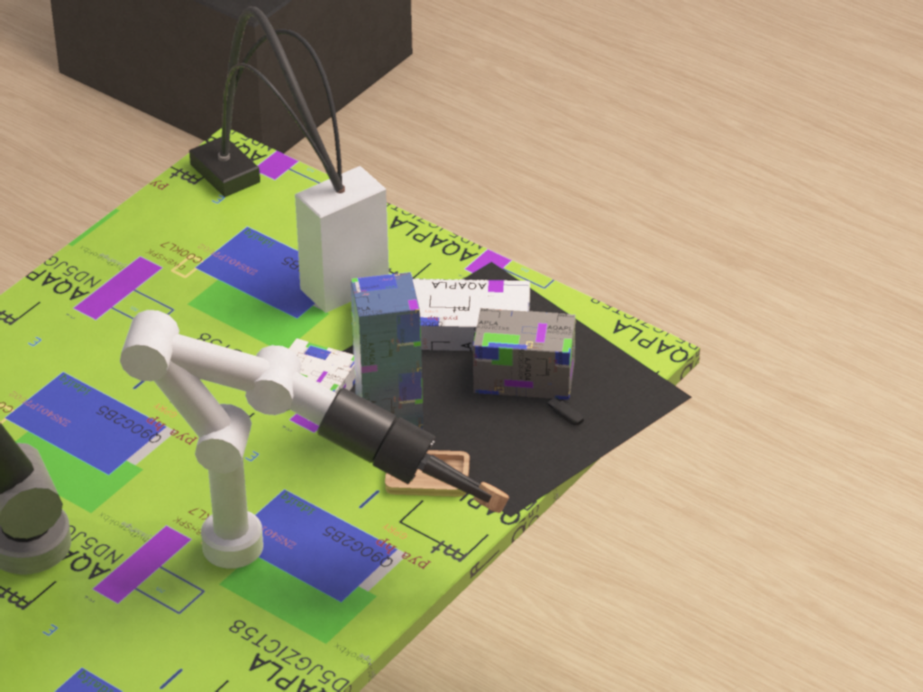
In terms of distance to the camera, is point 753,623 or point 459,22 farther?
point 459,22

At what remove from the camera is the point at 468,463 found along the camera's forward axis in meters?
3.570

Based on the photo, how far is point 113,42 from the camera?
514.1 cm

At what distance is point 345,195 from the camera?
372.7 centimetres

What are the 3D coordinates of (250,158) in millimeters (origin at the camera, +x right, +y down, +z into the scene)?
(-284, -253, 4044)

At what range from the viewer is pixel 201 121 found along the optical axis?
16.758 feet

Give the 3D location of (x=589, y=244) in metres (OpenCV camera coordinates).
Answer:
(0.210, -0.166, 4.917)

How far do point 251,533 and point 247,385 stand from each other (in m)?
0.205

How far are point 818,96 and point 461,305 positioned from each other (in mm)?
1640

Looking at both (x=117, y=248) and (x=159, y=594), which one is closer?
(x=159, y=594)

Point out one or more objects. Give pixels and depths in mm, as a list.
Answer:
- cylinder (495, 499): 3355 mm

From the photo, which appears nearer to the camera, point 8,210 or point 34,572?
point 34,572

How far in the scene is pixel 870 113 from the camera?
203.85 inches

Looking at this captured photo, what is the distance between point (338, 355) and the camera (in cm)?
369.2

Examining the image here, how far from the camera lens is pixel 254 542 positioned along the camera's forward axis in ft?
11.315

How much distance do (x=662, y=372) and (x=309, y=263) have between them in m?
0.465

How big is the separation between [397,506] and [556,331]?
0.995 ft

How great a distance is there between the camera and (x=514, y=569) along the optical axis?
4361mm
